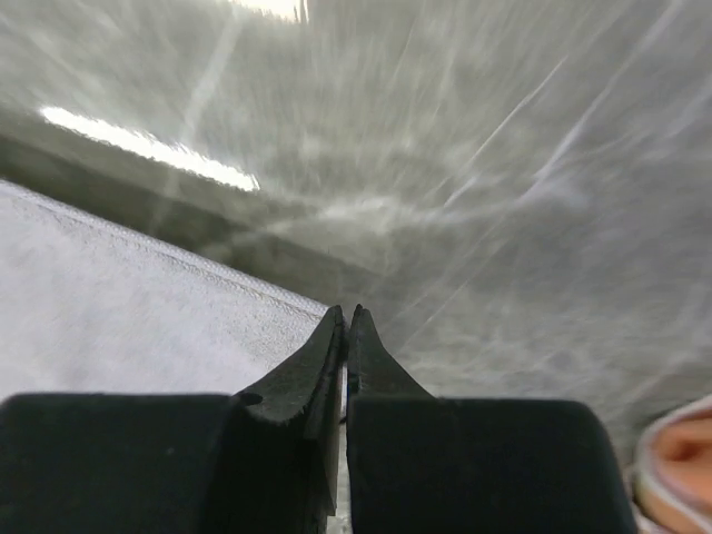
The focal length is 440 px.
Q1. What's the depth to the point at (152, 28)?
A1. 5.8 inches

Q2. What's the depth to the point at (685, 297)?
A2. 6.9 inches

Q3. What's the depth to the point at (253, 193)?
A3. 6.7 inches

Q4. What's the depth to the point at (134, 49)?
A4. 5.9 inches

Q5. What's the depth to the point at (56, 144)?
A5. 6.6 inches

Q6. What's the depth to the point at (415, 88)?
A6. 5.8 inches

